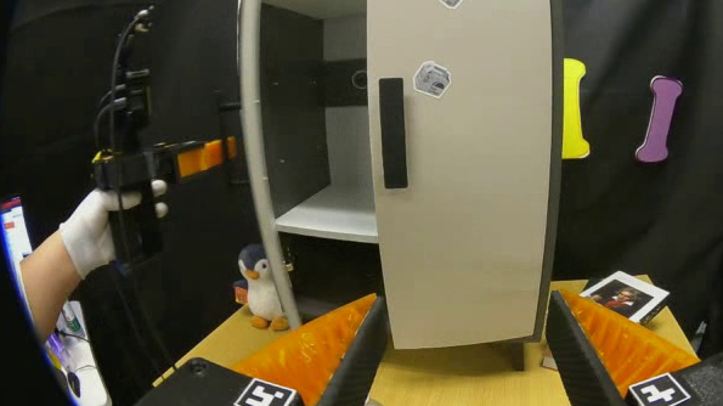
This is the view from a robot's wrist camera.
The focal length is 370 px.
The spot at pixel x=434, y=252 lies at roughly five hundred thirty-six millimetres from the camera.
The scene depth at the spot at pixel x=320, y=206 is seven hundred seventy-seven millimetres.
The z-distance from the camera to the spot at pixel x=473, y=176 is four hundred seventy-nine millimetres.
The actual distance between the spot at pixel x=473, y=176 and the spot at pixel x=320, y=206 is close to three hundred eighty-four millimetres.
